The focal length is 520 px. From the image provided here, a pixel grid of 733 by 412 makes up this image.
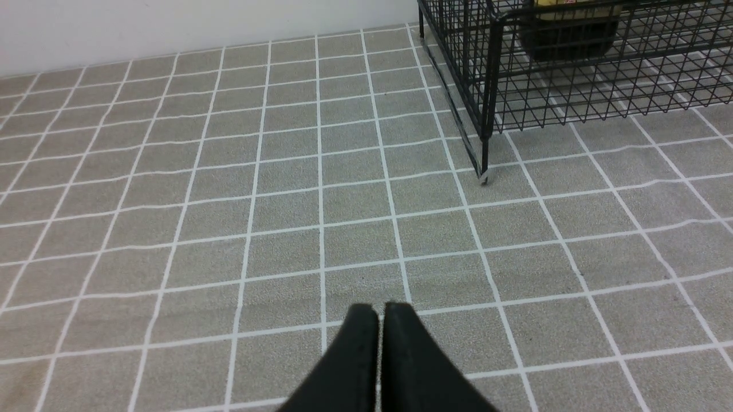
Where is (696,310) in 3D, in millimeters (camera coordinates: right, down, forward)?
(173, 52, 274)

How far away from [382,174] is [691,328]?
0.696 ft

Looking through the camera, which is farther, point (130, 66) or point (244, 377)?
point (130, 66)

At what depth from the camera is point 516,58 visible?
484 millimetres

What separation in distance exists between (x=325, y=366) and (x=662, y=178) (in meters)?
0.340

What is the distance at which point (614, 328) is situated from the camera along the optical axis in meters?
0.271

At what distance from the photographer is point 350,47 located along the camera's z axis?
0.538 meters

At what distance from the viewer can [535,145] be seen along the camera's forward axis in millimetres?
392

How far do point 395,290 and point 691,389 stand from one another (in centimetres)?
15.2

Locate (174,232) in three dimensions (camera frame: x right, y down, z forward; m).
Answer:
(-0.133, 0.014, 0.354)

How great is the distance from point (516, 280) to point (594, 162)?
129 mm

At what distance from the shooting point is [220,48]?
1.843 feet

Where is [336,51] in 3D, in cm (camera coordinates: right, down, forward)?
(-3.3, -16.6, 53.4)

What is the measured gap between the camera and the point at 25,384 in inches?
10.88

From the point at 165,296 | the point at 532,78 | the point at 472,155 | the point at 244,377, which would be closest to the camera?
the point at 244,377

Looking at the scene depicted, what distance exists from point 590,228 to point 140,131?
0.370 meters

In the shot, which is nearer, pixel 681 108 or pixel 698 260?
pixel 698 260

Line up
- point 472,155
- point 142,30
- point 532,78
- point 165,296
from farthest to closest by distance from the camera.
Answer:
1. point 142,30
2. point 532,78
3. point 472,155
4. point 165,296

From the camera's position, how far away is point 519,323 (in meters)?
0.278

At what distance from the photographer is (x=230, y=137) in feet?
1.428

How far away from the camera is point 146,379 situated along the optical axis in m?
0.273

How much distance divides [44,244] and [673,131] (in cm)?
45.9

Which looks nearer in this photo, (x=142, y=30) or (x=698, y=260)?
(x=698, y=260)
